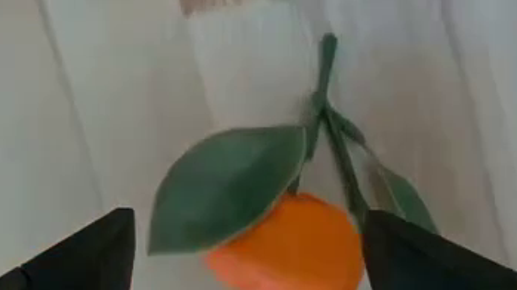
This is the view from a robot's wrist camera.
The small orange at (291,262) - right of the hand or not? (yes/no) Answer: Yes
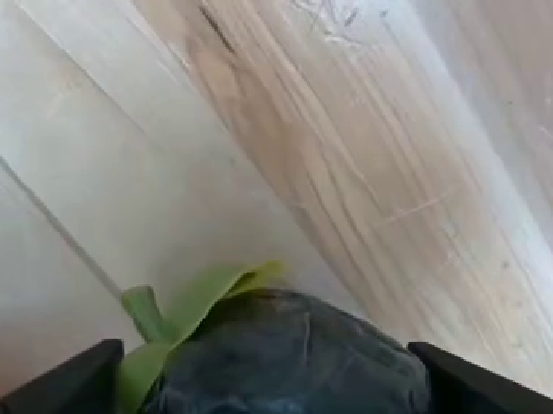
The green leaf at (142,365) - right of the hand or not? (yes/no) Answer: No
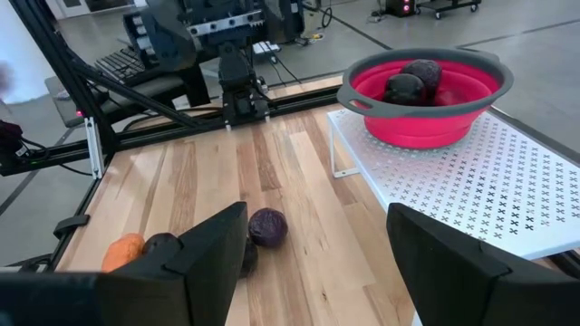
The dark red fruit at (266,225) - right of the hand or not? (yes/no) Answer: No
